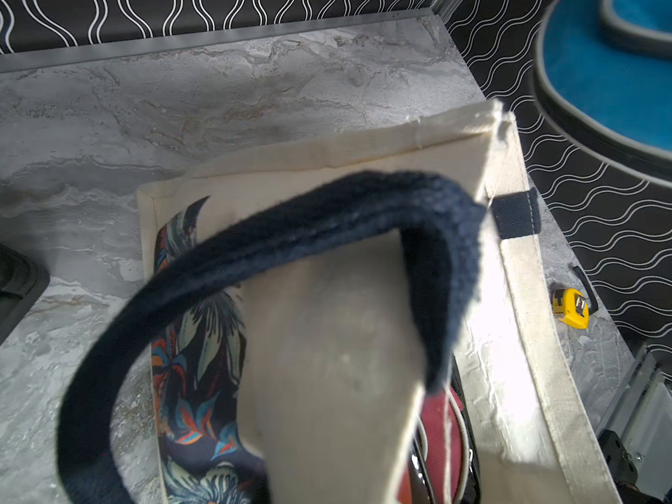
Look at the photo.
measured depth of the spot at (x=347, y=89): 0.429 metres
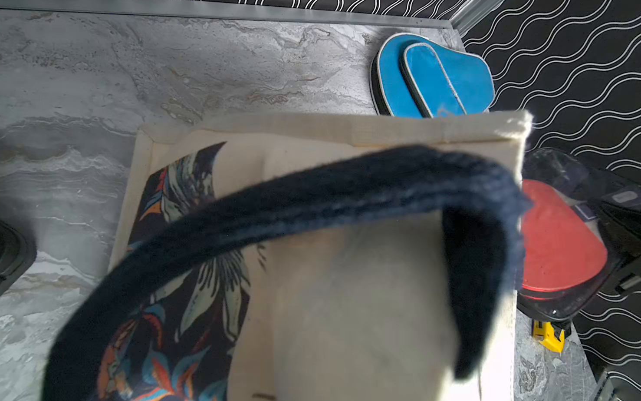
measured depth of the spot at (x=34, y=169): 0.236 metres
